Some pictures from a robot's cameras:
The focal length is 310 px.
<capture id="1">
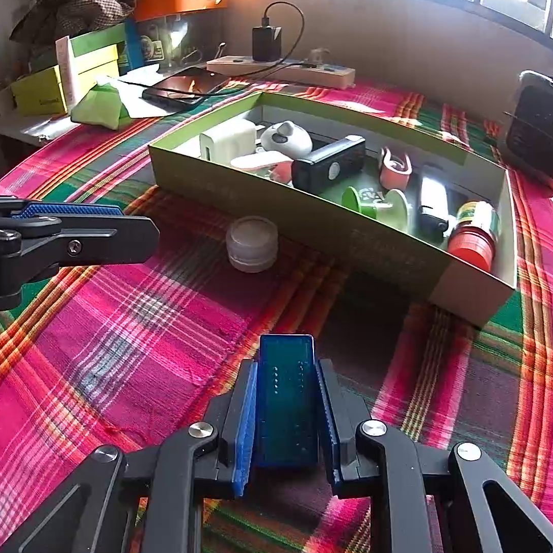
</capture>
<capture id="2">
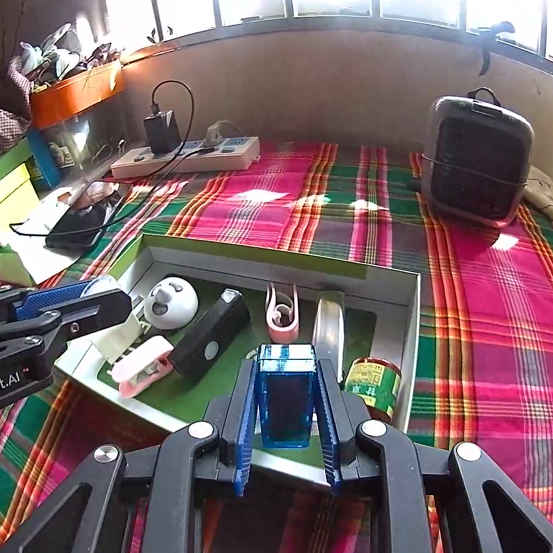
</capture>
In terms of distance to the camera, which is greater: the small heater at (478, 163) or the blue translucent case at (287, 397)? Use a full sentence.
Between the small heater at (478, 163) and the blue translucent case at (287, 397), the one lying at greater depth is the small heater.
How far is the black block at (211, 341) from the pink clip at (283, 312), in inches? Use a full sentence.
A straight line from the black block at (211, 341) to the pink clip at (283, 312) would be 2.2 inches long.
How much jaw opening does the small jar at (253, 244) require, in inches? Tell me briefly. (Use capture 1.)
Width-wise, the small jar at (253, 244) comes in at 1.1 inches.
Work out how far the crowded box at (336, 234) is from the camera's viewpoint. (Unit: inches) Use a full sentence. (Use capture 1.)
The camera depth at the crowded box at (336, 234) is 6.3 inches.
